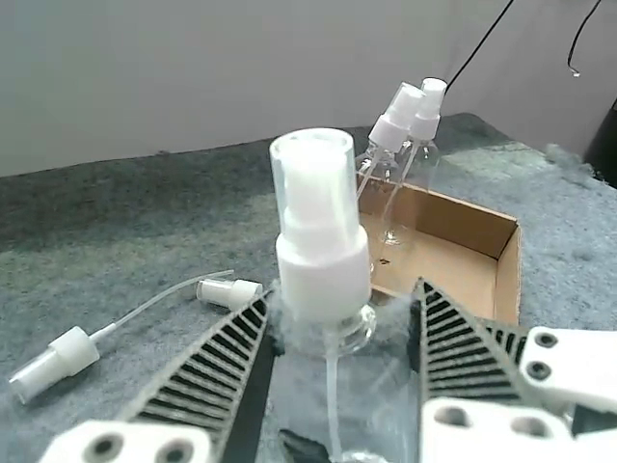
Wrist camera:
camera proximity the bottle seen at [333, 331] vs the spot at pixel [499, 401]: the spot at pixel [499, 401]
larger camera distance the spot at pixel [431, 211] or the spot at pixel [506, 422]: the spot at pixel [431, 211]
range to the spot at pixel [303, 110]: 54cm
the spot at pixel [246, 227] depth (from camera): 38cm
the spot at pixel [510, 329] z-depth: 13cm
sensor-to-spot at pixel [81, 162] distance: 43cm
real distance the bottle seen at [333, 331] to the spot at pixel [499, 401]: 4cm
